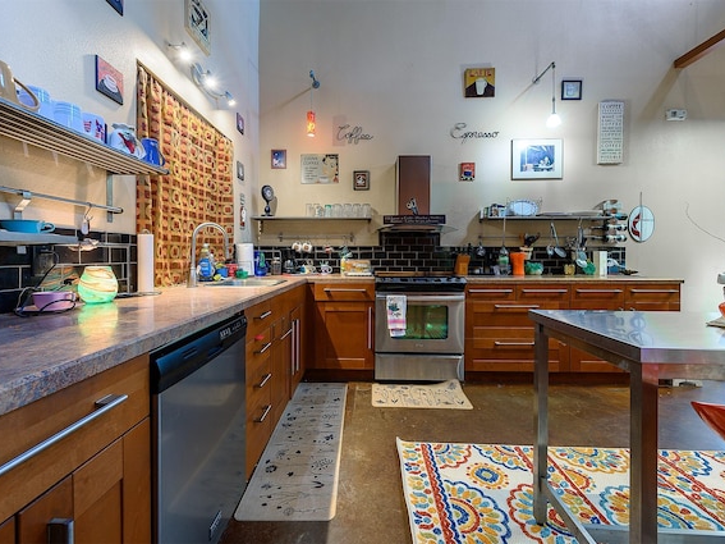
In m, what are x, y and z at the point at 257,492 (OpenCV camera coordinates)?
(-0.50, 1.03, 1.66)

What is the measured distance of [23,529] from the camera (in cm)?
53

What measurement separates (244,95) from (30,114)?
8.90 ft

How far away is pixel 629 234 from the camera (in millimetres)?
3728

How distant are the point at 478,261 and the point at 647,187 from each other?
6.14ft

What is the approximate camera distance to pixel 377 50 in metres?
3.73

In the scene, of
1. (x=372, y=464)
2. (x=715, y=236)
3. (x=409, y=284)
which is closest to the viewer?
(x=372, y=464)

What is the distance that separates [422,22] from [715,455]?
4.17 m

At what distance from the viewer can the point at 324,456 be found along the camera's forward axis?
1.96m

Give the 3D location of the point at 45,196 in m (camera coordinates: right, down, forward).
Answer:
(-1.10, -0.26, 1.20)

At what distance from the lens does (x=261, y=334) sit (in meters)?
1.81

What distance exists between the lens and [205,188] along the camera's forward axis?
2.54m

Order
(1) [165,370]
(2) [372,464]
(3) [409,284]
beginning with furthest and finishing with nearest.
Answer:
(3) [409,284] > (2) [372,464] > (1) [165,370]

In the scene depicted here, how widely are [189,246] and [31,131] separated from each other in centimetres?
128

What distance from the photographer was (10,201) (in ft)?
3.75

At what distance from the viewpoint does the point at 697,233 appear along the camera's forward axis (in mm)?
3724

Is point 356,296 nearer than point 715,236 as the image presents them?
Yes

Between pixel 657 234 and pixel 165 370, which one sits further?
pixel 657 234

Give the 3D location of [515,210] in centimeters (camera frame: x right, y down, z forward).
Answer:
(151, -61, 359)

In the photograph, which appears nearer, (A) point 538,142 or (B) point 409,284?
(B) point 409,284

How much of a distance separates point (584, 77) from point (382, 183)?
2.31 m

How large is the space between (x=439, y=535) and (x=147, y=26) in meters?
2.78

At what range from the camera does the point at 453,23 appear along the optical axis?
12.1ft
